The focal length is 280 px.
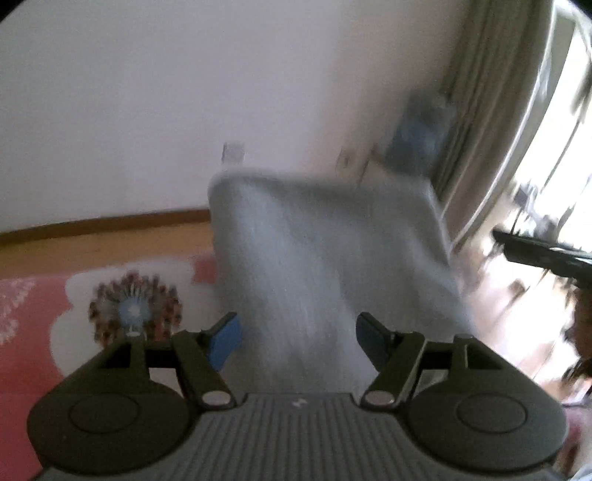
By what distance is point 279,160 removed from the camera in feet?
3.48

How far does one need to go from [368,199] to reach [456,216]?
114.6 cm

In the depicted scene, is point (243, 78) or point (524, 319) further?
point (524, 319)

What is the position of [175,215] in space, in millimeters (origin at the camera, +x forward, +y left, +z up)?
(1099, 515, 153)

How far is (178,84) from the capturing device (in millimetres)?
690

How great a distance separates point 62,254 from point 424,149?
63.97 inches

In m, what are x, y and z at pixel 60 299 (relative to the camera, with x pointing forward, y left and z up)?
(0.245, 0.291, -0.058)

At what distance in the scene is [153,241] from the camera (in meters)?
1.07

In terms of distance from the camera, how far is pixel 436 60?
856 mm

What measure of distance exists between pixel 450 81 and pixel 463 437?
137.0 centimetres

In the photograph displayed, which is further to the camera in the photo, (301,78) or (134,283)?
(301,78)

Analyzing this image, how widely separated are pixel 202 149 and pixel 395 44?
826mm

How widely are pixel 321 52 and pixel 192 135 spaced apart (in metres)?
0.52

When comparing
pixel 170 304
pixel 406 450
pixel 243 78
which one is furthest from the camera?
pixel 243 78

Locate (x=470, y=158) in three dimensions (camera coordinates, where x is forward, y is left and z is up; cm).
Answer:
(96.9, -73.0, 39.7)

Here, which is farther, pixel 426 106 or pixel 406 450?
pixel 426 106

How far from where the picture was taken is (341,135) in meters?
1.06

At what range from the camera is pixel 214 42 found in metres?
0.63

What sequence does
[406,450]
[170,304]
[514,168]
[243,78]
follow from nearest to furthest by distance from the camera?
[406,450], [170,304], [243,78], [514,168]

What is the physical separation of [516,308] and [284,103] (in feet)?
5.53

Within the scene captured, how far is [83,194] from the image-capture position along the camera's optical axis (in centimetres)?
81.1

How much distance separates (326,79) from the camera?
2.764ft

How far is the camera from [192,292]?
1.047 ft
